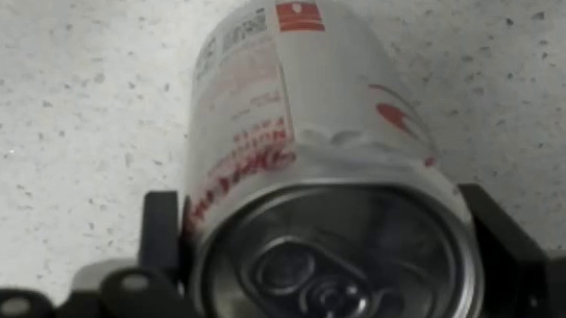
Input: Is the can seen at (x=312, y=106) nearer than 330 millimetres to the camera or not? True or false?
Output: True.
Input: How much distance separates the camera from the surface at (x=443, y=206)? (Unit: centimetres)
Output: Approx. 14.4 centimetres.
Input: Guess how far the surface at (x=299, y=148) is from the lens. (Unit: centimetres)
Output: Approx. 14.7 centimetres.
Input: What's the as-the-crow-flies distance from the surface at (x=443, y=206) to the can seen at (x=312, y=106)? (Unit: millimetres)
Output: Approx. 34 millimetres.
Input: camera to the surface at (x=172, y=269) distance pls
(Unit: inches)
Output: Approx. 5.3 inches.
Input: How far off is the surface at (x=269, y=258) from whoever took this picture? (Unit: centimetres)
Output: Approx. 14.7 centimetres.
